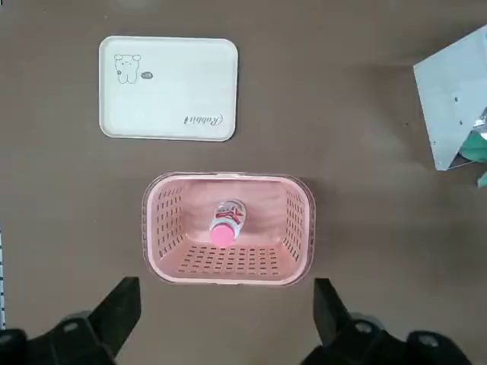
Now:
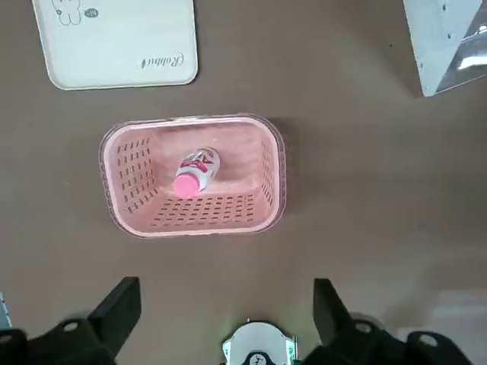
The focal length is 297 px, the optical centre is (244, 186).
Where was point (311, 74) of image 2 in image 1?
[336, 142]
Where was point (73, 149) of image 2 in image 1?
[108, 190]
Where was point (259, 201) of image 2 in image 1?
[282, 255]
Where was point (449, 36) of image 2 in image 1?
[461, 123]
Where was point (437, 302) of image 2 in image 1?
out of view
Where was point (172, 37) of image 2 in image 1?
[215, 101]
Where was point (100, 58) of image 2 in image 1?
[148, 112]
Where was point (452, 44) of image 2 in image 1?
[463, 129]
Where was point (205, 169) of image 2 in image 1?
[238, 221]
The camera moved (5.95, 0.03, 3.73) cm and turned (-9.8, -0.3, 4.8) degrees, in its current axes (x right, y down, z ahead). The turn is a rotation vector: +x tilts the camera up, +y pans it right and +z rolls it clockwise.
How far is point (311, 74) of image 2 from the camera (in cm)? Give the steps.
In image 1: (336, 142)
Lens distortion: small
Without the rotation = (336, 142) rotated by (9.8, 0.3, -4.8) degrees = (335, 80)
Parallax in x = 335 - 311 = 24 px
Pixels from centre = 335 - 244 = 91 px
Depth = (focal length * move right - pixels from centre * move ahead) / parallax = (297 * 5.95 - 91 * 3.73) / 24 = (1767.15 - 339.43) / 24 = 1427.72 / 24 = 59.5 cm
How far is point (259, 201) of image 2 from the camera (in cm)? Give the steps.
In image 1: (282, 255)
Lens distortion: small
Without the rotation = (282, 255) rotated by (9.8, 0.3, -4.8) degrees = (286, 200)
Parallax in x = 286 - 259 = 27 px
Pixels from centre = 286 - 244 = 42 px
Depth = (focal length * move right - pixels from centre * move ahead) / parallax = (297 * 5.95 - 42 * 3.73) / 27 = (1767.15 - 156.66) / 27 = 1610.49 / 27 = 59.6 cm
